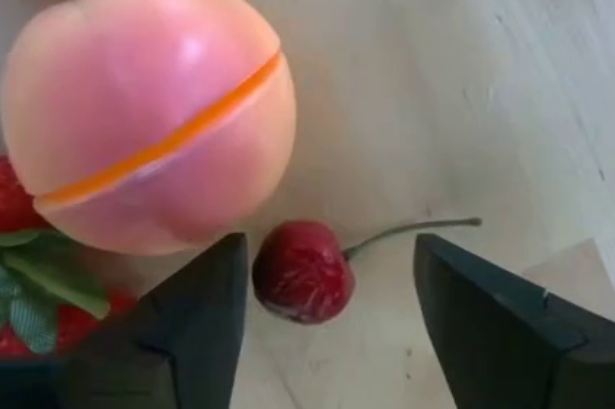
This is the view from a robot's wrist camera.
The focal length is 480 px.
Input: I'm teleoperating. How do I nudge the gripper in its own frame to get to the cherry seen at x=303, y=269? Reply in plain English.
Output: To bring the fingertips to the cherry seen at x=303, y=269, the gripper must move 9 millimetres left, 1 millimetre down and 6 millimetres back.
